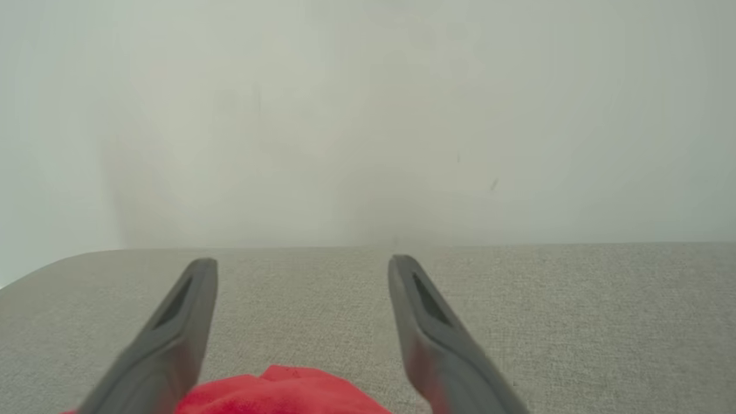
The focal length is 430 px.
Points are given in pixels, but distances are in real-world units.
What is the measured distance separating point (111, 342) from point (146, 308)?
0.05 meters

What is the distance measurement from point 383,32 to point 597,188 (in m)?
0.27

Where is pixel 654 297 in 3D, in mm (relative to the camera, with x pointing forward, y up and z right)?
(247, -51, 158)

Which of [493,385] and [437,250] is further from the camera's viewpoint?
[437,250]

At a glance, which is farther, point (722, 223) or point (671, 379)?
point (722, 223)

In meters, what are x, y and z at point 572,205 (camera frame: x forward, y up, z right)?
(0.475, 0.000, 0.214)

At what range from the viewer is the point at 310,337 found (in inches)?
10.07

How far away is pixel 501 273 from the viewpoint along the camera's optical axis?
299 millimetres

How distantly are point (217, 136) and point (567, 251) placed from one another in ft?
1.49

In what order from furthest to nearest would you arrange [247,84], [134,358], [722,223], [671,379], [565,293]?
[247,84] → [722,223] → [565,293] → [671,379] → [134,358]

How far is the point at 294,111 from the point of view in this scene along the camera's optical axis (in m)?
0.53

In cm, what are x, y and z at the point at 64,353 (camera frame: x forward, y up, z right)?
(28.4, -10.8, -22.7)

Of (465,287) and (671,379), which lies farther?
(465,287)

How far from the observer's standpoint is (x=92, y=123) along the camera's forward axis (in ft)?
2.11

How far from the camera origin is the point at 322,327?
0.869 ft

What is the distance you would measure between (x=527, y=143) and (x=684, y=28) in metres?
0.15

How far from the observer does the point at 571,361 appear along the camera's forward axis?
0.21 metres

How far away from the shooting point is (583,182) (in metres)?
0.46

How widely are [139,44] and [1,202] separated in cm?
54.4

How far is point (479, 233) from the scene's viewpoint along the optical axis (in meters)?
0.51

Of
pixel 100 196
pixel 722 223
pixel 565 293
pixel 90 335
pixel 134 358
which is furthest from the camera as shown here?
pixel 100 196

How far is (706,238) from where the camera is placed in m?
0.45
